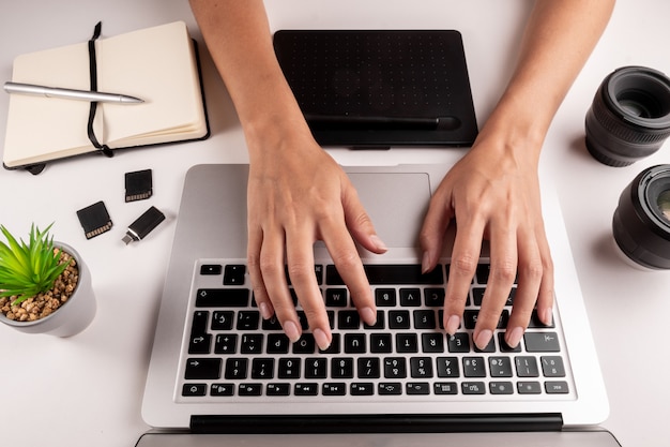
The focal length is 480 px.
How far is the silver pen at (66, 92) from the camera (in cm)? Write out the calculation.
Edge pixels: (3, 87), (145, 102)
Physical size across the view ≈ 18.5 cm
Size in pixels = sqrt((145 - 3)^2 + (102 - 87)^2) = 143 px
Depth = focal length * physical size / size in pixels = 480 * 18.5 / 143 = 62.1 cm
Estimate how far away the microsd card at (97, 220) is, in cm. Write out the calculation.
Edge pixels: (89, 205), (101, 234)
Physical size across the view ≈ 3.9 cm
Size in pixels = sqrt((101 - 89)^2 + (234 - 205)^2) = 31 px
Depth = focal length * physical size / size in pixels = 480 * 3.9 / 31 = 60.4 cm
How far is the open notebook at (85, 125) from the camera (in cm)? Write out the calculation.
Edge pixels: (7, 113), (202, 81)
Physical size across the view ≈ 25.8 cm
Size in pixels = sqrt((202 - 7)^2 + (113 - 81)^2) = 198 px
Depth = focal length * physical size / size in pixels = 480 * 25.8 / 198 = 62.5 cm
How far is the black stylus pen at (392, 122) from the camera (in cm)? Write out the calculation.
Edge pixels: (306, 120), (460, 123)
Physical size across the view ≈ 19.7 cm
Size in pixels = sqrt((460 - 306)^2 + (123 - 120)^2) = 154 px
Depth = focal length * physical size / size in pixels = 480 * 19.7 / 154 = 61.4 cm
